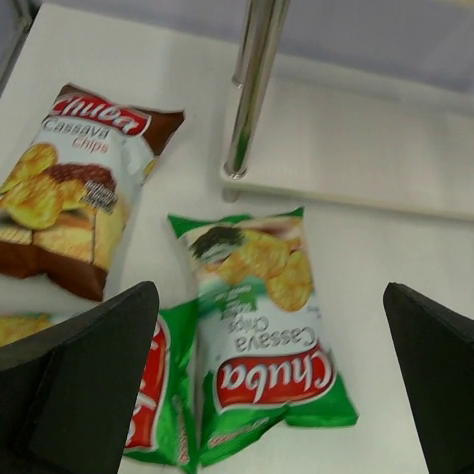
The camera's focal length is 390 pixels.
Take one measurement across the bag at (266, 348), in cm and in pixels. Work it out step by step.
Actual span ≈ 23.1 cm
Opposite edges: (250, 216), (276, 422)
Apparent span = sqrt((276 - 250)^2 + (422 - 216)^2) = 208 px
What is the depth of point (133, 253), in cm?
48.9
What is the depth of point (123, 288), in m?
0.469
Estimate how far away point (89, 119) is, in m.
0.460
